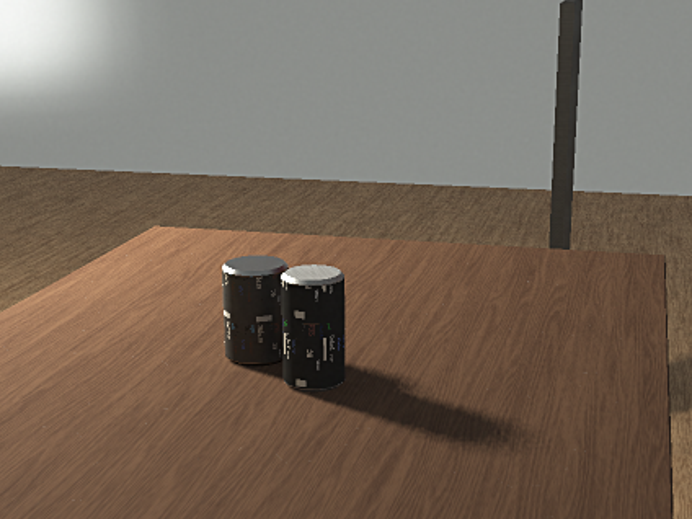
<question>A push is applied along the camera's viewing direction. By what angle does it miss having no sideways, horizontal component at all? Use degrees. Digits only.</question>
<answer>75</answer>
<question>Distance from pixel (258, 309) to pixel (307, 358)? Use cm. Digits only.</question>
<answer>9.9</answer>
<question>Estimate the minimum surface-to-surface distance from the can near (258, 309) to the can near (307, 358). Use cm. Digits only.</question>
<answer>3.5</answer>
